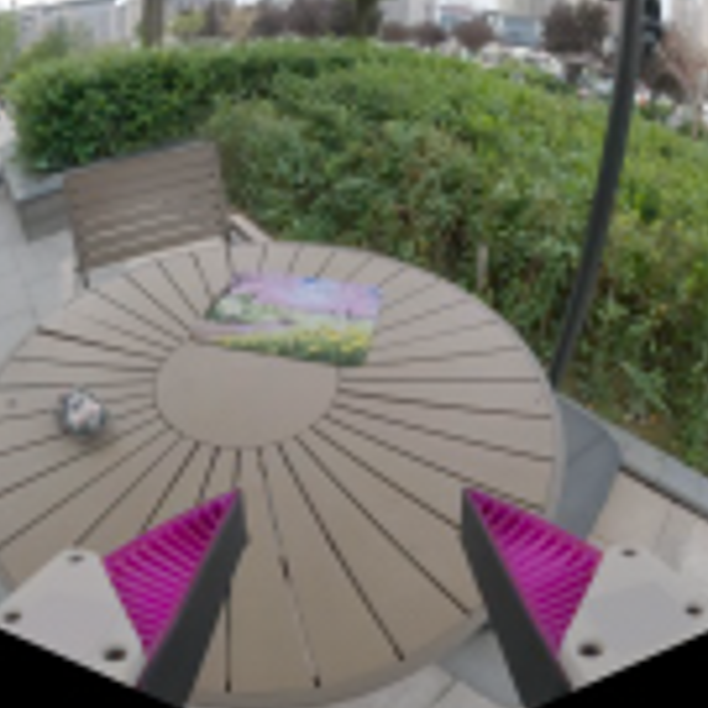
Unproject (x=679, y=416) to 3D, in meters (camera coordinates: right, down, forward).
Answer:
(1.271, 0.271, 1.455)

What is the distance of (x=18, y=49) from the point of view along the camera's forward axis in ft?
10.641

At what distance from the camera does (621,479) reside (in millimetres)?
1399

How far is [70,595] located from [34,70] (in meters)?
3.975

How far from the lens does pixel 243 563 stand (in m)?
0.398

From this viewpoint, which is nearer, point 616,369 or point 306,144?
point 616,369

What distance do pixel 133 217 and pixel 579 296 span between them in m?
1.247

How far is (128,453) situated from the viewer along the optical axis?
19.03 inches

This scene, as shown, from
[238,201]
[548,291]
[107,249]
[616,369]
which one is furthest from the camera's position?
[238,201]

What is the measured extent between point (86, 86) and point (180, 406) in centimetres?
340.9

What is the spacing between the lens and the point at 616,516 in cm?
128.2

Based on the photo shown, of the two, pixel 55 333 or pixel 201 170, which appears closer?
pixel 55 333

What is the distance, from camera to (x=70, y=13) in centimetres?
341.2

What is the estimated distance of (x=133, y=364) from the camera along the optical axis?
0.609 m

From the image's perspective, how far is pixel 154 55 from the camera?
2863 mm

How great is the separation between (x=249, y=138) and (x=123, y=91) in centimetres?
132.0

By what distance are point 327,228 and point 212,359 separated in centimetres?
211.4

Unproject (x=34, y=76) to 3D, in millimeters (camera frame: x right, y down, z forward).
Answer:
(-2466, -2057, 2322)

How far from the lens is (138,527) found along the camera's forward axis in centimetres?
40.9

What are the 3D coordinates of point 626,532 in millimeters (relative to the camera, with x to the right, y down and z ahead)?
(890, 603, 1228)

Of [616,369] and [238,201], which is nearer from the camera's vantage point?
[616,369]

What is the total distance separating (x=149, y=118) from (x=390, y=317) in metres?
3.473

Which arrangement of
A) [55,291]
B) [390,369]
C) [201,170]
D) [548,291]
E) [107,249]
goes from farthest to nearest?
[55,291], [548,291], [201,170], [107,249], [390,369]
